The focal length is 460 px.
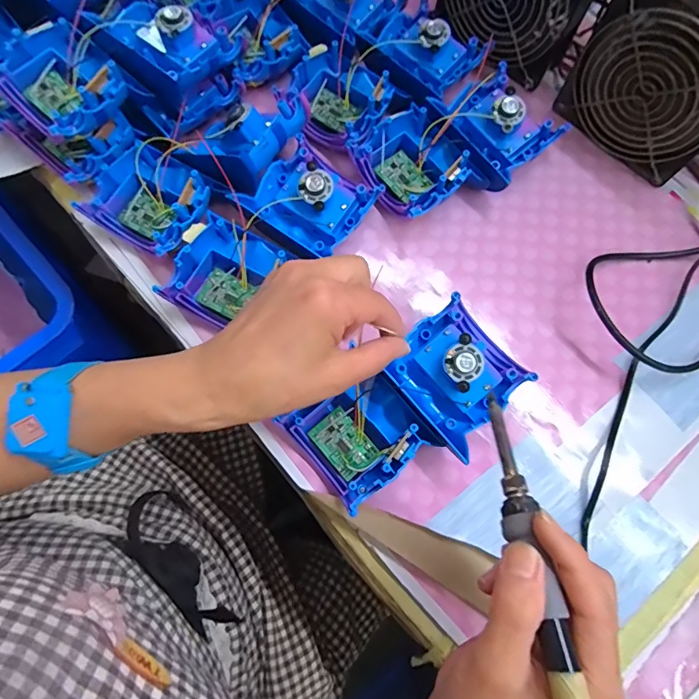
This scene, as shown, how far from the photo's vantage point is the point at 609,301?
36.4 centimetres

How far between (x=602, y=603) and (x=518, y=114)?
0.340 meters

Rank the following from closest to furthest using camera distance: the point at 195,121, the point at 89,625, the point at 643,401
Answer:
the point at 89,625
the point at 643,401
the point at 195,121

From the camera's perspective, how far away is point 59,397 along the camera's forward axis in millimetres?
240

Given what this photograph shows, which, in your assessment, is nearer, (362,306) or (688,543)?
(362,306)

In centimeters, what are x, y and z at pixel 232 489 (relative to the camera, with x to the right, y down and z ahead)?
(-12.3, 14.8, 48.3)

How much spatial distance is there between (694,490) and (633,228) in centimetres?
20.9

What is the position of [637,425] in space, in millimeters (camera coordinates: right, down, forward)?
(211, 56, 334)

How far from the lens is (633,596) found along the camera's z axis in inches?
12.06

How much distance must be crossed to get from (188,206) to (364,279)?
0.163 meters

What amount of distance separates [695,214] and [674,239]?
32mm

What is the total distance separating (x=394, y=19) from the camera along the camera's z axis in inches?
15.85

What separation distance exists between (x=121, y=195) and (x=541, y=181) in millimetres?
341

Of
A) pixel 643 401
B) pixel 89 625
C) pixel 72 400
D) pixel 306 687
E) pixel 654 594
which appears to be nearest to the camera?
pixel 89 625

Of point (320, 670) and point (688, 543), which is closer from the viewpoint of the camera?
point (688, 543)

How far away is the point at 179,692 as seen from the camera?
0.227 metres

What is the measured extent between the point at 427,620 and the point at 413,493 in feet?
0.266

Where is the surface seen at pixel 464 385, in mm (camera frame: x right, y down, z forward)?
(77, 24, 307)

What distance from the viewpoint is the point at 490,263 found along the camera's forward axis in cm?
37.2

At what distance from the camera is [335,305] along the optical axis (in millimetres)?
229

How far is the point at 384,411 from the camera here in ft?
1.070

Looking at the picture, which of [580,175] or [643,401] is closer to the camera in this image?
[643,401]

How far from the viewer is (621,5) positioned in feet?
1.047
